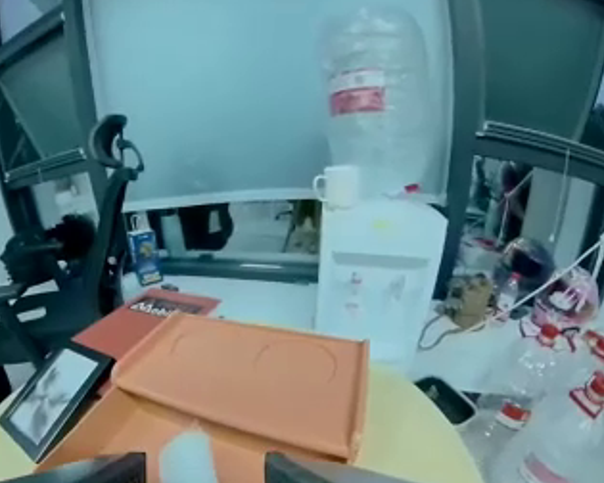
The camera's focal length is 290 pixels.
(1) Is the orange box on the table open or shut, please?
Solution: It is open.
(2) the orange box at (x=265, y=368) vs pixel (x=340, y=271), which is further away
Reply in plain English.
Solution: Pixel (x=340, y=271) is farther.
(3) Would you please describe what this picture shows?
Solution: An orange box sits on a pale yellow table beside a framed picture, with a white water dispenser, a black office chair, several plastic bottles and windows with blinds behind it.
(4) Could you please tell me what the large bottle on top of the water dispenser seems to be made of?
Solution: It seems to be made of clear plastic.
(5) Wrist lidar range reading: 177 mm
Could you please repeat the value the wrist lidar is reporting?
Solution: The wrist lidar is reporting 177 mm.
